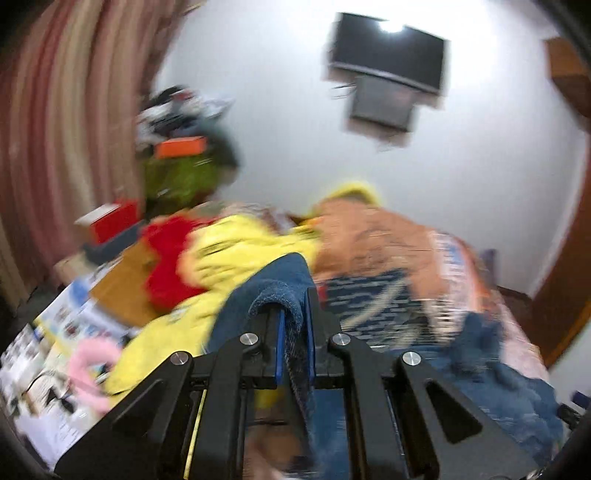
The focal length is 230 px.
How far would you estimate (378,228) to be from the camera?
2.189 feet

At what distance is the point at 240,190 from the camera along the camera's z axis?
166.5 cm

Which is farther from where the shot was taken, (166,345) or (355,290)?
(355,290)

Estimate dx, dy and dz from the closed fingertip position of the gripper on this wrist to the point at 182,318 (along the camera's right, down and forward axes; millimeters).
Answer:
(-186, 97, 192)

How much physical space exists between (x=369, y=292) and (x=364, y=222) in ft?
1.041

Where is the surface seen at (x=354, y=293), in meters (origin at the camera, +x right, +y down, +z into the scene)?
(0.104, 0.100, 0.393)

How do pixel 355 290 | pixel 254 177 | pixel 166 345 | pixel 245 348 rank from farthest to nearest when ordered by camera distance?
pixel 254 177 → pixel 355 290 → pixel 166 345 → pixel 245 348

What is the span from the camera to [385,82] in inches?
40.15

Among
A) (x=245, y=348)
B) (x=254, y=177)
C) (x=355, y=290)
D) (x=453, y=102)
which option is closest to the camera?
(x=245, y=348)

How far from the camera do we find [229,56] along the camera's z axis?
1.209m

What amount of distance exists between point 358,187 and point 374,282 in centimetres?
113.5

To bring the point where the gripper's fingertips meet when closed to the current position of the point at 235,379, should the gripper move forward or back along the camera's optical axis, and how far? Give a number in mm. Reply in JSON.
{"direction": "back", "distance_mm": 74}

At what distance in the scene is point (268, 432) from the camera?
0.240 meters

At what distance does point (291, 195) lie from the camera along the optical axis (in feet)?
5.197

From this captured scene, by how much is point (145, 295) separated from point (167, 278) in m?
0.117

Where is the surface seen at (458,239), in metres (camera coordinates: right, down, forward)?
(0.651, 0.007, 0.745)

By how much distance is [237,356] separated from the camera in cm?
6.6

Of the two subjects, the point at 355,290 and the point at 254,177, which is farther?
the point at 254,177

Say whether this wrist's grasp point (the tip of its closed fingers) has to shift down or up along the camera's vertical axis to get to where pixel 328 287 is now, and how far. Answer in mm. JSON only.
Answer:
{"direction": "down", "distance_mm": 58}

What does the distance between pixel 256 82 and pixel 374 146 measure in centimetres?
90.4

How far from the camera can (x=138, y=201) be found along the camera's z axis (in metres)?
1.304

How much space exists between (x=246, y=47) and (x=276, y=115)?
60.9 cm

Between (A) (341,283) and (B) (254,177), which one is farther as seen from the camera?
(B) (254,177)

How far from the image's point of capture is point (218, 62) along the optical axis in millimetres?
1242

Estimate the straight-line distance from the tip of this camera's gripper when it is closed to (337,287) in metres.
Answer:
0.296

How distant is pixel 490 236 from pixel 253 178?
188.3cm

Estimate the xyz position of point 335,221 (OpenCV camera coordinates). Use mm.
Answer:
(108, -45, 625)
